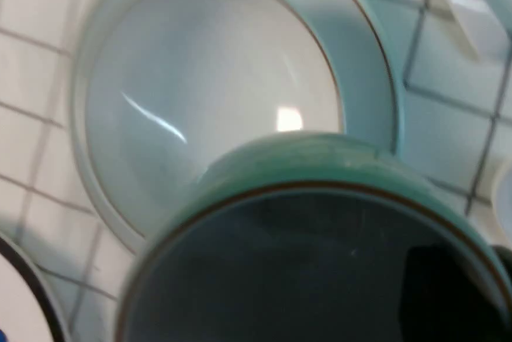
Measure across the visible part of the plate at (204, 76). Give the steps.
Actual span ~ 17.0 cm
Opposite edges: (71, 123), (370, 13)
Apparent span = sqrt((370 - 71)**2 + (123 - 13)**2) = 319 px
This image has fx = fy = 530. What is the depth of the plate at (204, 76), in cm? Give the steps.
Depth = focal length * actual span / apparent span = 530 * 17.0 / 319 = 28.2 cm
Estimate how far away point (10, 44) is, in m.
0.311
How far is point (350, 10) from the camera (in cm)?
26.6
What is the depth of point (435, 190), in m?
0.275
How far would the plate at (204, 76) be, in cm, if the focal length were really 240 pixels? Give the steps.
Depth = focal length * actual span / apparent span = 240 * 17.0 / 319 = 12.8 cm
